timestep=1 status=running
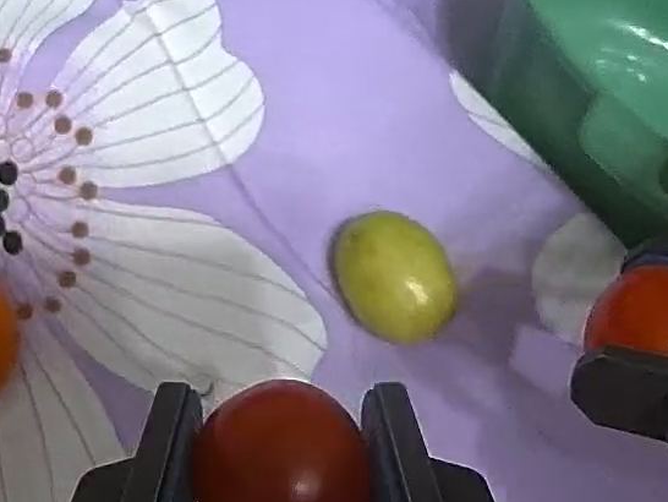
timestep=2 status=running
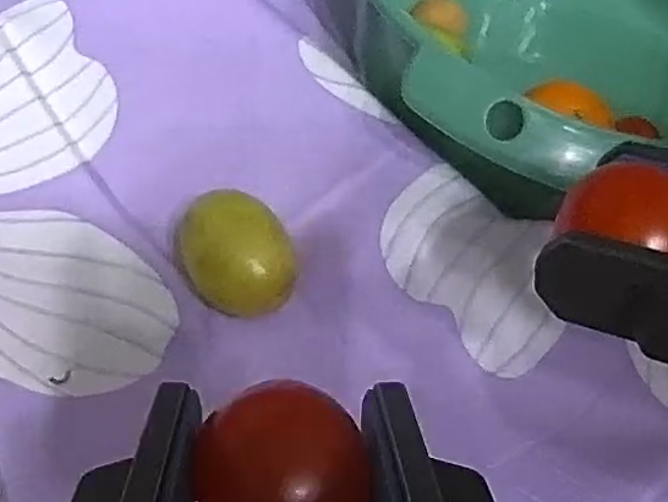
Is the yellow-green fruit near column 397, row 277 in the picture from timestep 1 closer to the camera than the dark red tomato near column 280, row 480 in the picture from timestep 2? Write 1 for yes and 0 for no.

0

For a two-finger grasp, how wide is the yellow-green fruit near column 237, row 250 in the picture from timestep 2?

1.4 in.

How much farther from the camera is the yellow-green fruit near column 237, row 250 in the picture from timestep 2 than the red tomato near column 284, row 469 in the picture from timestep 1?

5.2 in.

